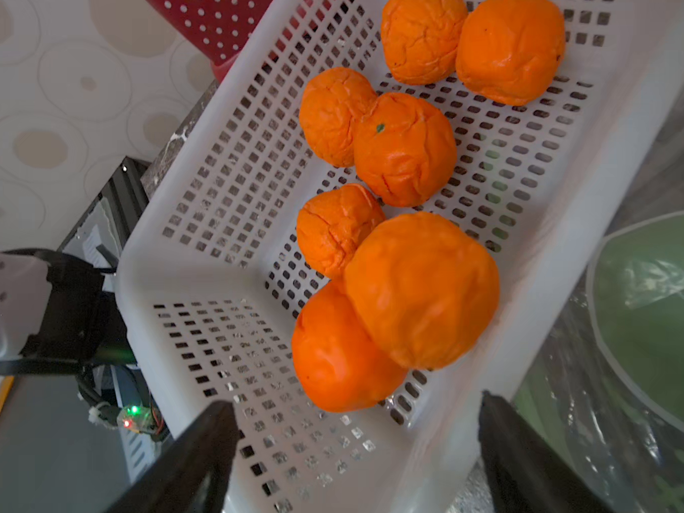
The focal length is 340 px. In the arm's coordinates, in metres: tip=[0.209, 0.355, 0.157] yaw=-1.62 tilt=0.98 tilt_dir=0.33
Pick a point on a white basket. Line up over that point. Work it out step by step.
White basket: at (581, 216)
Where the gripper would land: (468, 401)
Offset right in the image: about 0.068 m
Offset up in the image: about 0.059 m
Image right, in the arm's axes = (cos(yaw), sin(yaw)) = (cos(-1.62), sin(-1.62)) = (-0.049, -0.999)
Image up, in the arm's axes = (-sin(yaw), cos(yaw)) = (0.999, -0.049)
Move = offset right * image right + offset up * image up = 0.068 * (-0.049, -0.999) + 0.059 * (0.999, -0.049) = (0.056, -0.071) m
Target = tip + move = (0.209, 0.355) + (0.056, -0.071) = (0.265, 0.284) m
Distance to move = sqrt(0.056^2 + (-0.071)^2) = 0.090 m
Lined up before the move (within 0.02 m)? 0.090 >= 0.02, so no
